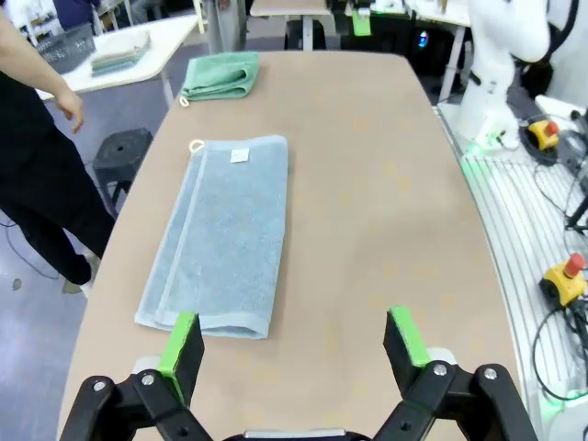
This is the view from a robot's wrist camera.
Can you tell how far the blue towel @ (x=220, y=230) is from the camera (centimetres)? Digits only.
48.6

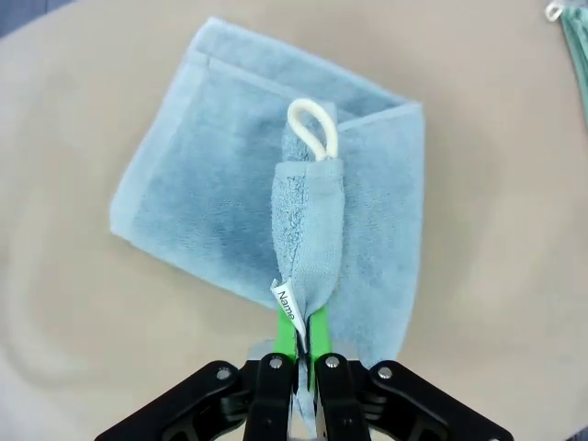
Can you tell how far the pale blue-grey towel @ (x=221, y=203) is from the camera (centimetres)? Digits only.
23.6

